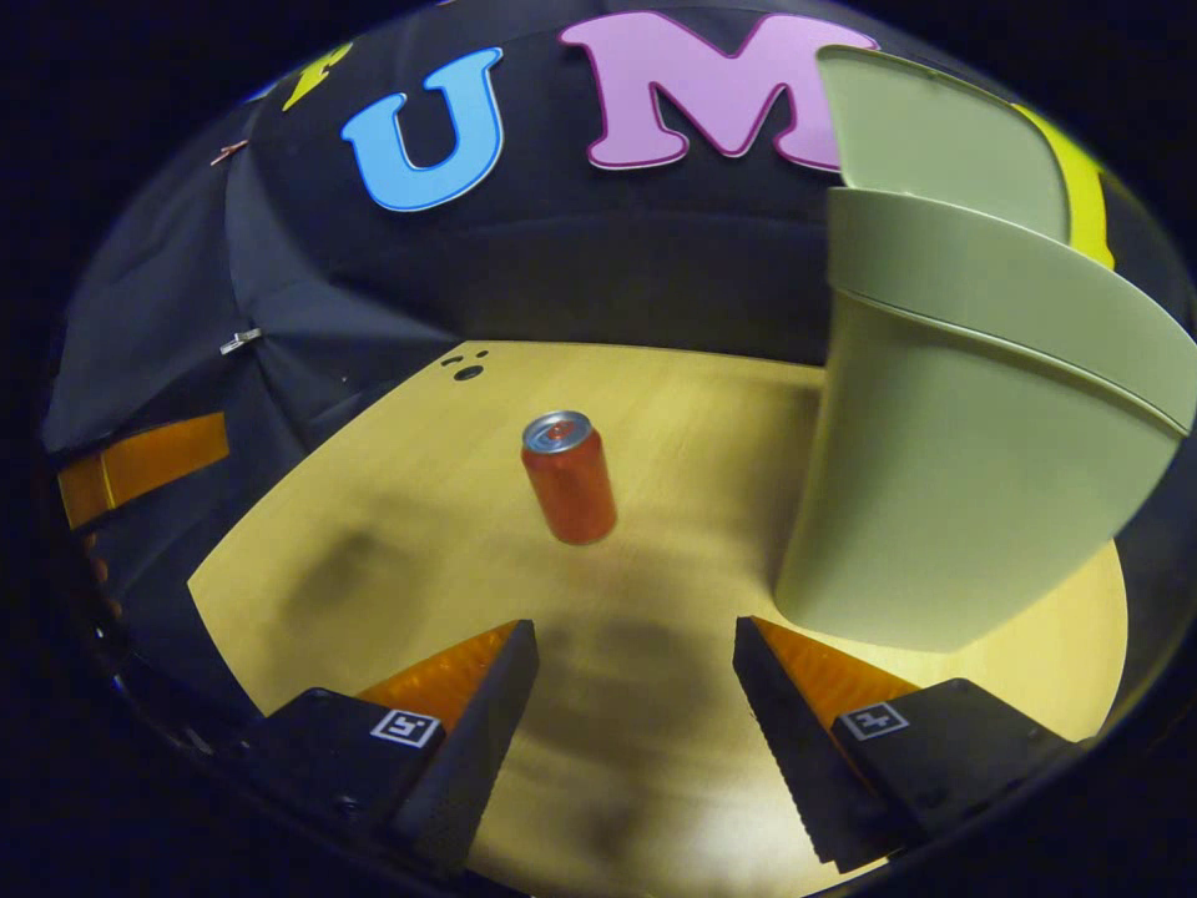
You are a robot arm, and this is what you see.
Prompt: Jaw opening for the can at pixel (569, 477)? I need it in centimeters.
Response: 5.8cm

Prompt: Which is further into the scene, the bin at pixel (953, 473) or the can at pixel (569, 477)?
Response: the can

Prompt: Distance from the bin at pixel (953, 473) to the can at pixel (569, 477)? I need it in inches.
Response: 9.3in

